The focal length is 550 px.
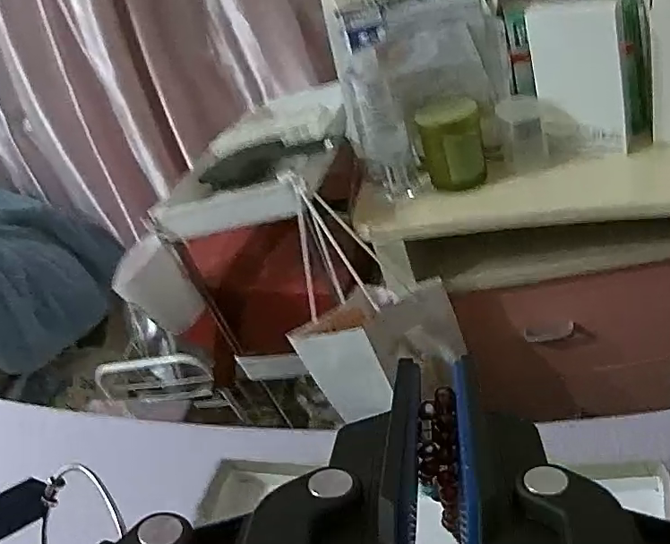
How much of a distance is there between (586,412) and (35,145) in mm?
1249

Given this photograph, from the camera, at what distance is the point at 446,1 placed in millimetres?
599

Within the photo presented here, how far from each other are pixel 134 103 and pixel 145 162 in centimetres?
12.3

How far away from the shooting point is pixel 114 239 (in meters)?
1.201

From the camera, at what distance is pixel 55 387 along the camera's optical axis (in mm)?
1066

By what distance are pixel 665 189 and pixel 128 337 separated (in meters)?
1.127

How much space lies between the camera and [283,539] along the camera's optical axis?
7.2 cm

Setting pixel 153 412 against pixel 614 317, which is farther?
pixel 153 412

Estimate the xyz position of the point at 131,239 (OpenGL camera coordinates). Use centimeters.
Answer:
(-45.9, 6.6, -117.9)

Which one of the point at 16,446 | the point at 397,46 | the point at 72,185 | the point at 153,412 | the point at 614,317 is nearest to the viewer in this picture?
the point at 16,446

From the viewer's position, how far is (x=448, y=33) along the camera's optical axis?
23.11 inches

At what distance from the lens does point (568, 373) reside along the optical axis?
28.30 inches

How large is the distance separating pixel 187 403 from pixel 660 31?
862 mm

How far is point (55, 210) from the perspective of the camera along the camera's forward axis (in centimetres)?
113.4

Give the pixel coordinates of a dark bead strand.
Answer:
(439,461)

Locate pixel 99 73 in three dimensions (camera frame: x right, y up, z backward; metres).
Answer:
(-0.458, 0.359, -0.933)

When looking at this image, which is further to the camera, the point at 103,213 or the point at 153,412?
the point at 103,213

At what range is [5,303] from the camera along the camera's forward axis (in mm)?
904
